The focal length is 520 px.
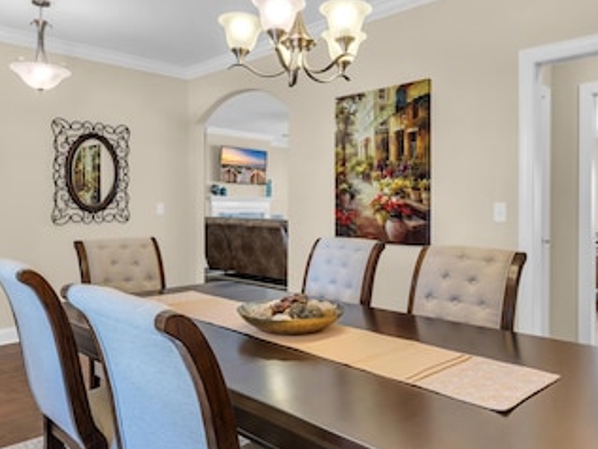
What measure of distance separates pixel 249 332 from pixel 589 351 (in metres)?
1.14

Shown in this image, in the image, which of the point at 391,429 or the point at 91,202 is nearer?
the point at 391,429

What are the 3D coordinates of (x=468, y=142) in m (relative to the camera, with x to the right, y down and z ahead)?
(1.08, -0.53, 3.29)

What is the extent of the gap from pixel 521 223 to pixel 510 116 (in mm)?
648

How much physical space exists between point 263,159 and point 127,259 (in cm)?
826

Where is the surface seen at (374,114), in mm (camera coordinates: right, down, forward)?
(553, -808, 3759)

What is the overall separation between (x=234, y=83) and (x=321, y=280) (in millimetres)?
2846

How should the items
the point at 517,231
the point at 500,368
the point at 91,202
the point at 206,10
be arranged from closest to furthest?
the point at 500,368
the point at 517,231
the point at 206,10
the point at 91,202

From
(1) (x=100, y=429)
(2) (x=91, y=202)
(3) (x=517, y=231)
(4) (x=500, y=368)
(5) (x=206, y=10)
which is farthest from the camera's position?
(2) (x=91, y=202)

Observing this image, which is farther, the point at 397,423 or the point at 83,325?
the point at 83,325

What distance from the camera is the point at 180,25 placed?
13.8ft

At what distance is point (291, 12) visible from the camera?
1970 millimetres

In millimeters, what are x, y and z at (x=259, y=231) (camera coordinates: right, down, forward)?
(-491, 76, 6492)

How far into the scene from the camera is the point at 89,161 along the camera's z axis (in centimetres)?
491

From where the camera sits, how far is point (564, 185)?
157 inches

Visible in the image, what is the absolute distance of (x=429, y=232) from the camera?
3.48 m

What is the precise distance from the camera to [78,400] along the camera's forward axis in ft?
5.40

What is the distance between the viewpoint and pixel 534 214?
10.0ft

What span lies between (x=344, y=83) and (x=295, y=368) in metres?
2.90

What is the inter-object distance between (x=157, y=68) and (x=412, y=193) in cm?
318

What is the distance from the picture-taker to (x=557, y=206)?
4012 millimetres

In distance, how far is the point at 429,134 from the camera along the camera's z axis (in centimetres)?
346
